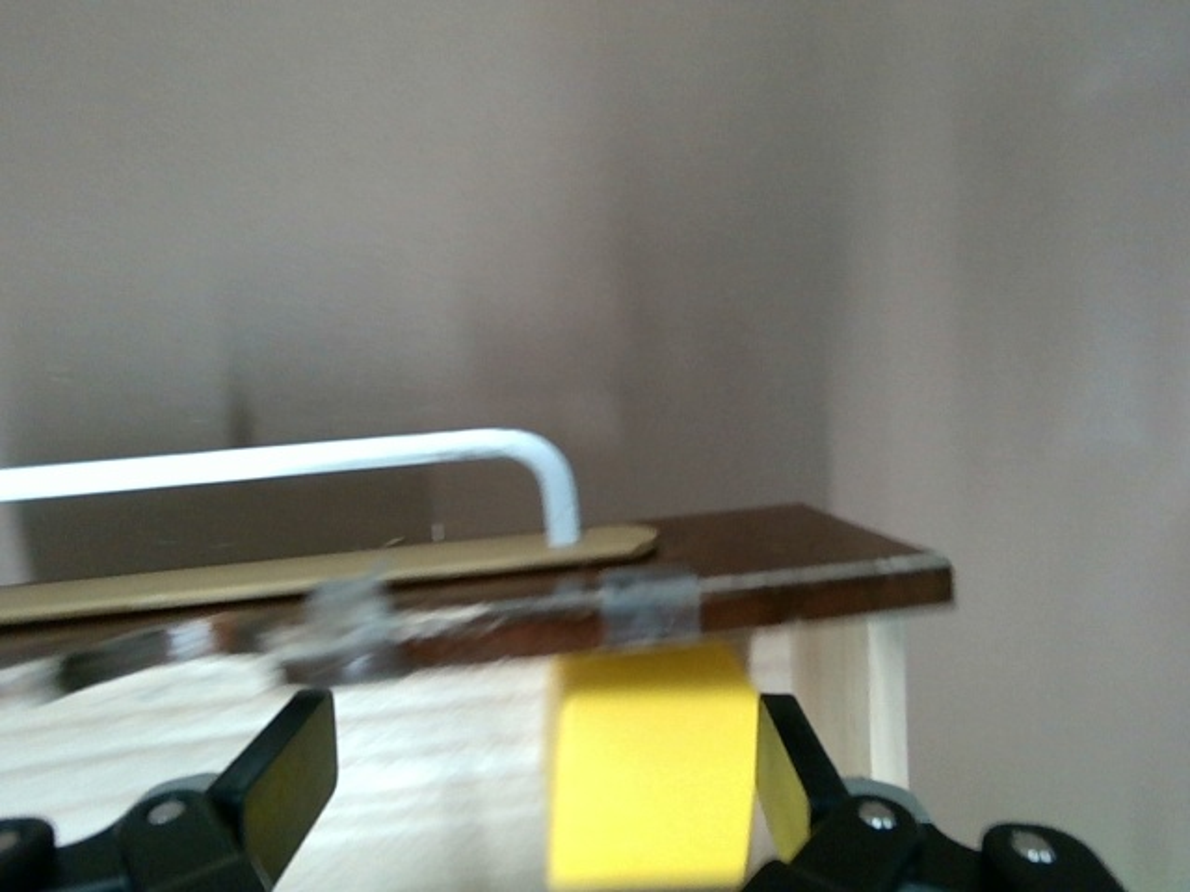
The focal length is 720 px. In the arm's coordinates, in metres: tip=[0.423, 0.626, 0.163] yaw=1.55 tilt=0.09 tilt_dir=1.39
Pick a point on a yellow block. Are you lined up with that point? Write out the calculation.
Yellow block: pixel (651, 762)
Where the gripper would land: (539, 531)
Offset right in the image ≈ 0.030 m
Offset up in the image ≈ -0.040 m
Image right, in the arm's axes = (cos(yaw), sin(yaw)) = (cos(1.55), sin(1.55)) = (0.021, 1.000)
Image up, in the arm's axes = (-sin(yaw), cos(yaw)) = (-1.000, 0.021)
Move = offset right · image right + offset up · image up = 0.030 · (0.021, 1.000) + (-0.040) · (-1.000, 0.021) = (0.041, 0.029) m
New position = tip + move = (0.423, 0.626) + (0.041, 0.029) = (0.464, 0.655) m
Distance to move = √(0.041² + 0.029²) = 0.050 m
Lined up (within 0.02 m)? 0.050 ≥ 0.02, so no
